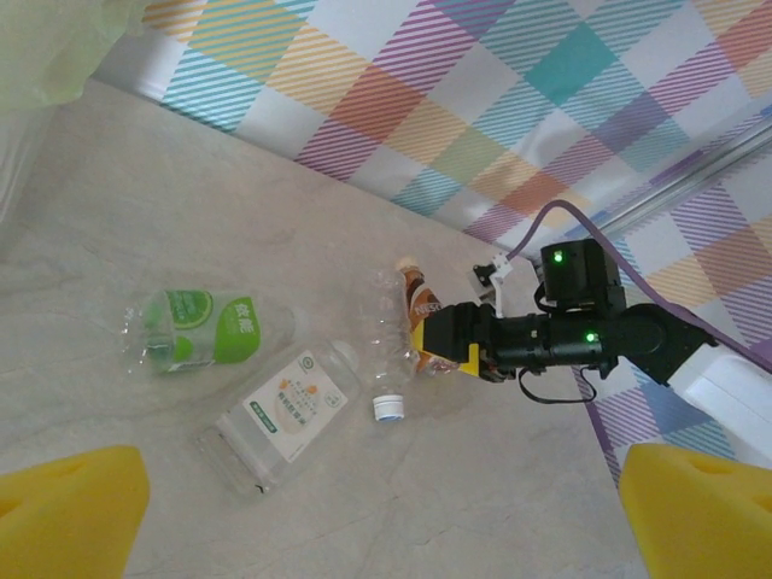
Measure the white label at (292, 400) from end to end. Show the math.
True size: about 6.0 cm
Opposite edges: (274, 377), (319, 433)
Apparent size = sqrt((319 - 274)^2 + (433 - 377)^2) = 72 px
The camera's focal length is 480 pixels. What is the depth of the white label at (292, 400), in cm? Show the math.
Distance = focal length * true size / apparent size = 480 * 6.0 / 72 = 40.0 cm
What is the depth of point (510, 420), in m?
0.664
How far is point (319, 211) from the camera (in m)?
0.611
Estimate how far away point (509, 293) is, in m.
0.848
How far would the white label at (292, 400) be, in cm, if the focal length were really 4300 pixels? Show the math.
Distance = focal length * true size / apparent size = 4300 * 6.0 / 72 = 358.3 cm
